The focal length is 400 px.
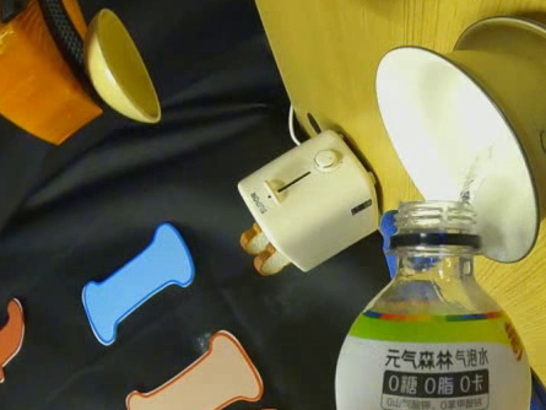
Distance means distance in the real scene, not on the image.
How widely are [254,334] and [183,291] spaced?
0.613ft

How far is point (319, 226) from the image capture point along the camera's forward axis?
0.49 meters

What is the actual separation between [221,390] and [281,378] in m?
0.12

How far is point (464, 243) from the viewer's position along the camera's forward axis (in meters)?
0.10

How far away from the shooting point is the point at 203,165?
87.2cm

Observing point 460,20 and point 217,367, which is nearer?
point 460,20

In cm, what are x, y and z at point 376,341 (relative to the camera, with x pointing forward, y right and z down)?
(9.1, 2.5, 3.9)

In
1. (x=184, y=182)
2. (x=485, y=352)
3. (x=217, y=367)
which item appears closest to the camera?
(x=485, y=352)

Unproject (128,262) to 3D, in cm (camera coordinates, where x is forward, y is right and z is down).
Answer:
(81.9, -32.4, 11.3)

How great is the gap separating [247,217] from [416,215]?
0.67 m

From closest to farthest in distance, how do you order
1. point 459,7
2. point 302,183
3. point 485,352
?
point 485,352, point 459,7, point 302,183

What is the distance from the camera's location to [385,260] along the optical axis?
0.67m

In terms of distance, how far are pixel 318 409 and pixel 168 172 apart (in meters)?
0.65

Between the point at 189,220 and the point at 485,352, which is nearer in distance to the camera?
the point at 485,352

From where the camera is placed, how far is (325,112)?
536mm

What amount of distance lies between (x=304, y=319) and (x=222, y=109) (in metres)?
0.56

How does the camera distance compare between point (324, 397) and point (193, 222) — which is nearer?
point (324, 397)

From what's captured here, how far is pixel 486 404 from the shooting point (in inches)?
2.74

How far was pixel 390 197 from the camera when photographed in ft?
1.52

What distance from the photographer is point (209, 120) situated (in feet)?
2.96

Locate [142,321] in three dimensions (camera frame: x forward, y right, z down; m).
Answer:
(0.768, -0.288, 0.242)

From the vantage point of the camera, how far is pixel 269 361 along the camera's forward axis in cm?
64.1

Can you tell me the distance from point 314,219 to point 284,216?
0.04m
